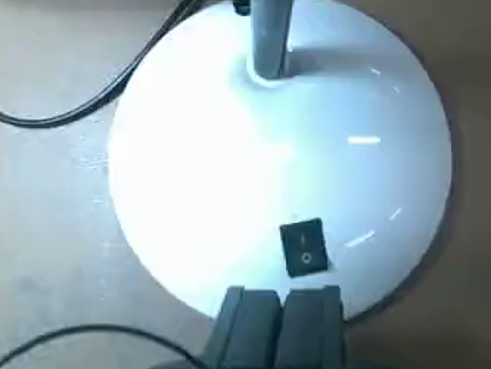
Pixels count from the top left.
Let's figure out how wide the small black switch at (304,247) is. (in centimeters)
1.5 centimeters
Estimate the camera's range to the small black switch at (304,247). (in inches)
8.3 inches
